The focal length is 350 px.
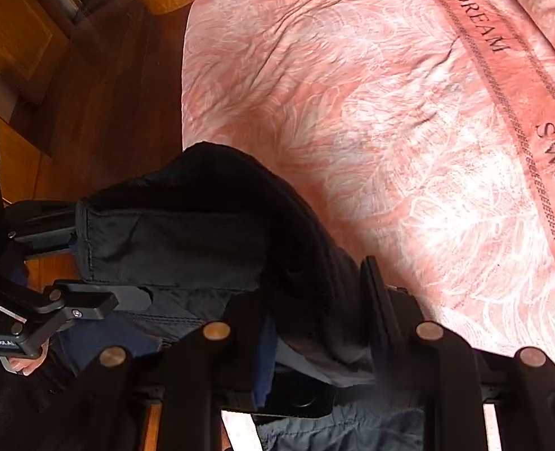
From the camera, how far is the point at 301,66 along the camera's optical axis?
1.934 feet

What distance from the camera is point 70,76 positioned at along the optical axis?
1938mm

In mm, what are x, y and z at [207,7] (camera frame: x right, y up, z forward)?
(-210, 579, 792)

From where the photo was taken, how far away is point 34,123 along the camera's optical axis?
74.20 inches

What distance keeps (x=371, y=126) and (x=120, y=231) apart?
452mm

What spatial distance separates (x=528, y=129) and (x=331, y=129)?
320mm

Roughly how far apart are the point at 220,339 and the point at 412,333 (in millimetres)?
47

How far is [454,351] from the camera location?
0.227 ft

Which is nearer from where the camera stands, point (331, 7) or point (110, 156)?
point (331, 7)

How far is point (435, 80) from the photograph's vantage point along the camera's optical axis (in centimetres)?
49.8

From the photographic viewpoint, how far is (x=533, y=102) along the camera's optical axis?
422mm

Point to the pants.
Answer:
[220, 230]

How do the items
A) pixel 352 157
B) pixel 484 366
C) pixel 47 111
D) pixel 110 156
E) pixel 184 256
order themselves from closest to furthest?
pixel 484 366
pixel 184 256
pixel 352 157
pixel 110 156
pixel 47 111

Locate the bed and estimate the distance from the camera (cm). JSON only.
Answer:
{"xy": [406, 107], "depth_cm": 49.8}

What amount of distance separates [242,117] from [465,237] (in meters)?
0.417

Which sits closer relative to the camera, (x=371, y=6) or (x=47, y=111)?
(x=371, y=6)

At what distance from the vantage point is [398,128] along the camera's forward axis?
19.21 inches

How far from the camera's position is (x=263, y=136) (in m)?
0.564

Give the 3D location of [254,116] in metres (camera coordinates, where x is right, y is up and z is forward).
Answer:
(-0.042, 0.189, 0.584)
